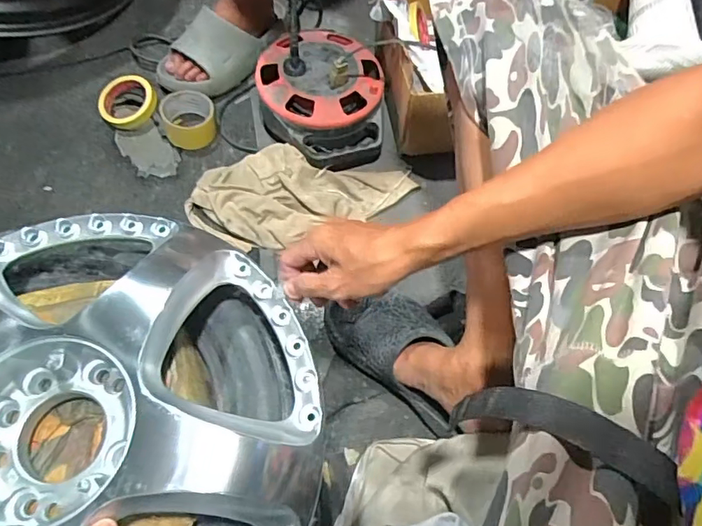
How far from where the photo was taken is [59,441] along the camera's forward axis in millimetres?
458

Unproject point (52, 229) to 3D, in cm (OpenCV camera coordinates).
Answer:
(-30.5, -3.5, 52.4)

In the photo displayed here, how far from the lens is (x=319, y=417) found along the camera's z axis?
44.5cm

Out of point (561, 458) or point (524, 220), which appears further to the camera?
point (524, 220)

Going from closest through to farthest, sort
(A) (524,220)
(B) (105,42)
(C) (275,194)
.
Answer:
(A) (524,220) < (C) (275,194) < (B) (105,42)

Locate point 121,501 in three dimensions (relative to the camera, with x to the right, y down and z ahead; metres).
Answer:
(-0.169, 0.175, 0.379)

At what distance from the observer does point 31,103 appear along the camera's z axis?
0.897 m

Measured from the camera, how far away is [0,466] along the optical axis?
43.8 cm

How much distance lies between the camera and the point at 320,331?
2.311 ft

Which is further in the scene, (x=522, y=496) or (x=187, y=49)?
(x=187, y=49)

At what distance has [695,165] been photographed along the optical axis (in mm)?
332

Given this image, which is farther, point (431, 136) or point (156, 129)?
point (156, 129)

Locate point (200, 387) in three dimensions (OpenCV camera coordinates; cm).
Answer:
(-14.9, 12.3, 50.8)

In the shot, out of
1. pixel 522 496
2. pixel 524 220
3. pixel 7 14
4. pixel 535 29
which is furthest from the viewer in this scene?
pixel 7 14

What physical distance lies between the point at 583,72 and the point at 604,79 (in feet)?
0.058

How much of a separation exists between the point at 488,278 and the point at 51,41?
0.903m

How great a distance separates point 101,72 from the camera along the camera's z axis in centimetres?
93.1

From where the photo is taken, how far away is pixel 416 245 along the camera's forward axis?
1.323 ft

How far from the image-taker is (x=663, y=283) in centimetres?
33.3

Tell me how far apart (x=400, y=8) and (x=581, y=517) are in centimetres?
69.3

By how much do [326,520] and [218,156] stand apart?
570 mm

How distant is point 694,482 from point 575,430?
0.060 m

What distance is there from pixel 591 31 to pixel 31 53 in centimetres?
93.6
